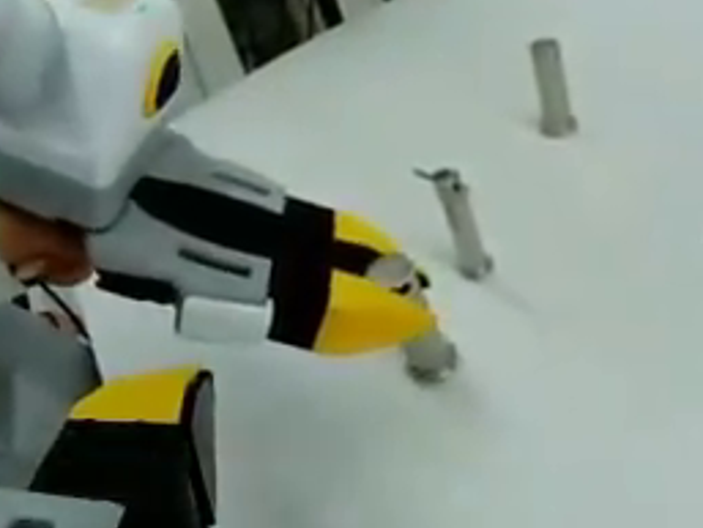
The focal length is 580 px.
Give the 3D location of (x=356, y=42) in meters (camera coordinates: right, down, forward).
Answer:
(0.001, -0.242, 0.606)

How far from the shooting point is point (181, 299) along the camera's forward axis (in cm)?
18.6

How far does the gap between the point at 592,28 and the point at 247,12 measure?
70.28 inches

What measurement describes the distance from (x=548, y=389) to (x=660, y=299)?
6.9 centimetres

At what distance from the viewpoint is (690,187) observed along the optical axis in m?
0.280

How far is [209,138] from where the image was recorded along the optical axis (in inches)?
21.34

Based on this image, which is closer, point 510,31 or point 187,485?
point 187,485

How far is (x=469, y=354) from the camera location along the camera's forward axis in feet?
0.866

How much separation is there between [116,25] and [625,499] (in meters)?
0.235

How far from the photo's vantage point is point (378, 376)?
0.900ft

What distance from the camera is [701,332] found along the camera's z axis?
0.718 ft

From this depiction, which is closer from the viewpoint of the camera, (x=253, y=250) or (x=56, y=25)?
(x=56, y=25)

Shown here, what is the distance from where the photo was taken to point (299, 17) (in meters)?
2.114

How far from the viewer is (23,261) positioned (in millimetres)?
190

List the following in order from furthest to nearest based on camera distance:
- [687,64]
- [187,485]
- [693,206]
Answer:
[687,64] → [693,206] → [187,485]

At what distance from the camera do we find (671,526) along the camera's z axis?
0.171m

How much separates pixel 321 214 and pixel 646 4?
428 mm

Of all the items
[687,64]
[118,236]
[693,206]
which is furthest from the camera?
[687,64]

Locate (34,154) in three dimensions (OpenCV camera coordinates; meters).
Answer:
(-0.100, -0.027, 0.159)

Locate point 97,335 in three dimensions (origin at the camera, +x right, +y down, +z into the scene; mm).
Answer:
(-176, 56, 372)

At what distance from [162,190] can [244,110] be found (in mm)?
367

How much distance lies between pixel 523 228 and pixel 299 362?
0.464 feet

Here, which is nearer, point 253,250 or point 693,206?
point 253,250
